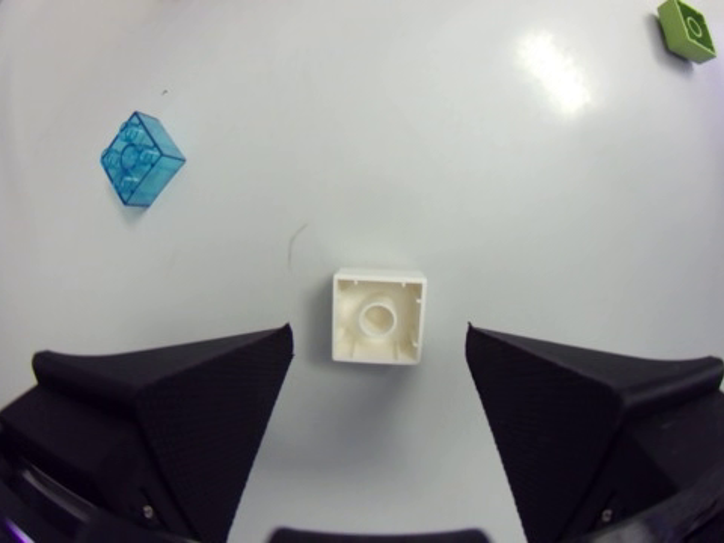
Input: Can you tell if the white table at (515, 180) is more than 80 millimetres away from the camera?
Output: yes
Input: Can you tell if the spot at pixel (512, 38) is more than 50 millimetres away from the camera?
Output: yes
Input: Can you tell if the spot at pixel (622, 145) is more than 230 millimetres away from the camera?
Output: no
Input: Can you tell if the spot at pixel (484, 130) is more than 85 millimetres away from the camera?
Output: yes
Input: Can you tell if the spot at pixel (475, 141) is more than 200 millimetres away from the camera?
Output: no
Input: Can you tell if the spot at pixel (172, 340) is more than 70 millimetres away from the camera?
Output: yes
